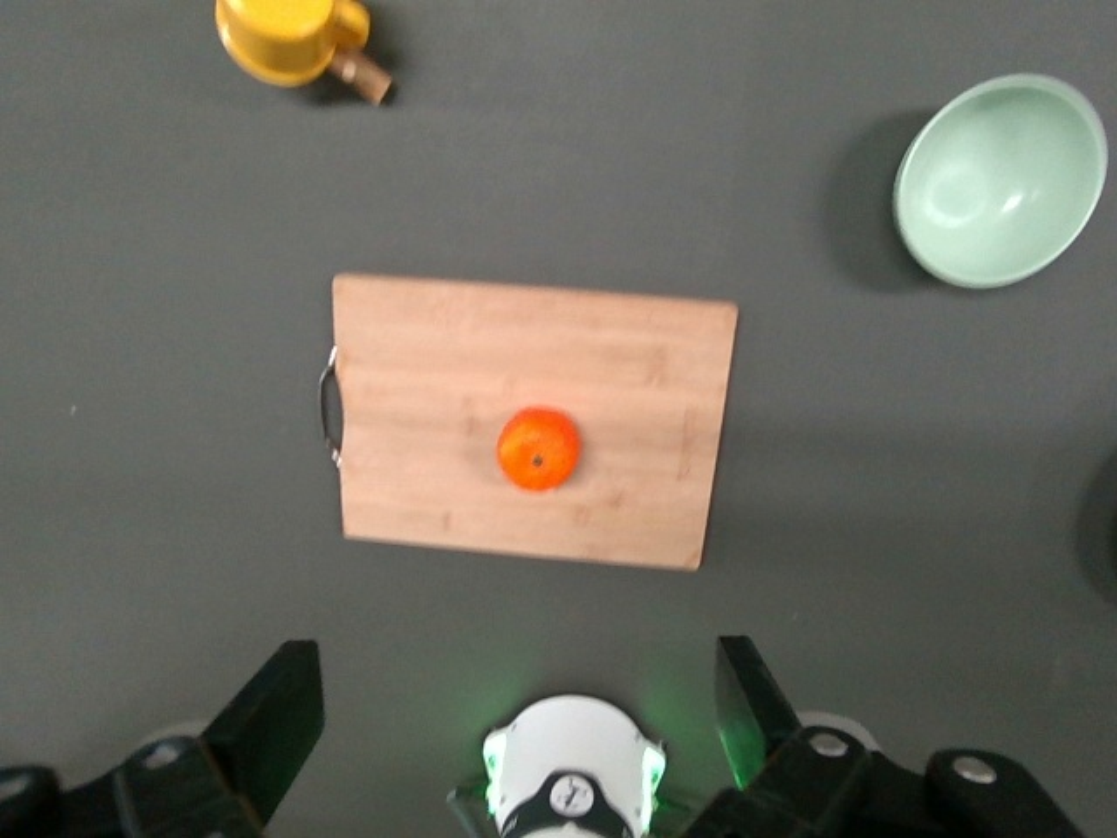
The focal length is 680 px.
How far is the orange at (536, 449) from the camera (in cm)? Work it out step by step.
Physical size ≈ 6.9 cm
Opposite edges: (496, 449), (582, 449)
Size in pixels = 582 - 496 = 86 px
Depth = focal length × physical size / size in pixels = 680 × 6.9 / 86 = 54.6 cm
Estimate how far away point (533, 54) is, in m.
0.502
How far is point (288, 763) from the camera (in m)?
0.134
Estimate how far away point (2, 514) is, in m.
0.655
